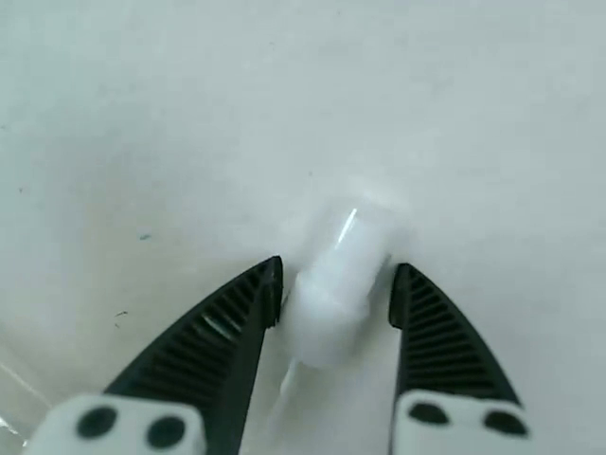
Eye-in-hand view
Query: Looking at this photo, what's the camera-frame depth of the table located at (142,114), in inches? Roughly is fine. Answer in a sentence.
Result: The table located at (142,114) appears at a camera distance of 5 inches.
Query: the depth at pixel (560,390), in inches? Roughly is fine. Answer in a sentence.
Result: The distance between the lens and pixel (560,390) is 6 inches.
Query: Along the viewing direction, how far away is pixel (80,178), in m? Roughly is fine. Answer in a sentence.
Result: Pixel (80,178) is at a depth of 0.13 metres.
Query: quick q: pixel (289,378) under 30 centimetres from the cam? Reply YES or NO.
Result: YES.
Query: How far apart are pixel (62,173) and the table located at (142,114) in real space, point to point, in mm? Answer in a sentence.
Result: The vector from pixel (62,173) to the table located at (142,114) has a length of 32 millimetres.
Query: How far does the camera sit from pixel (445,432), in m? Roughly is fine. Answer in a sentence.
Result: Along the camera's viewing axis, pixel (445,432) is 0.07 metres out.
